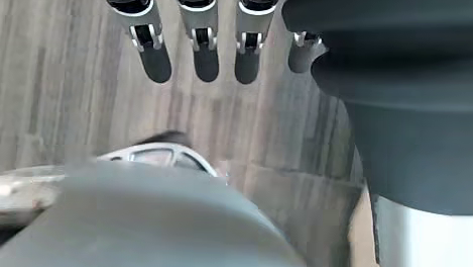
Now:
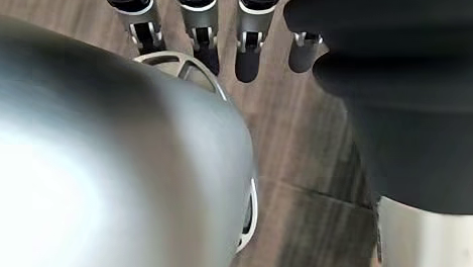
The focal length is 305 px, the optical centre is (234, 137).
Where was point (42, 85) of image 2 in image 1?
moved
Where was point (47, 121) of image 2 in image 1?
moved
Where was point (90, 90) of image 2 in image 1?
moved
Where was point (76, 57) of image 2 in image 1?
moved
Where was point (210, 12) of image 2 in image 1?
on the gripper
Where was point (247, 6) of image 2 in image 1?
on the gripper
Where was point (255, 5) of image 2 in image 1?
on the gripper
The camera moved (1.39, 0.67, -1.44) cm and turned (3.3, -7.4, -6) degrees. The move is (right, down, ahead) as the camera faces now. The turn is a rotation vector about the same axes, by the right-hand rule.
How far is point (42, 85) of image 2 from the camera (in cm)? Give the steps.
In image 1: it moved, so can't triangulate
Depth by eye ≈ 7.1 cm
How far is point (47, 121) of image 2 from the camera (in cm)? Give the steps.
In image 1: it moved, so can't triangulate
Depth by eye ≈ 6.8 cm
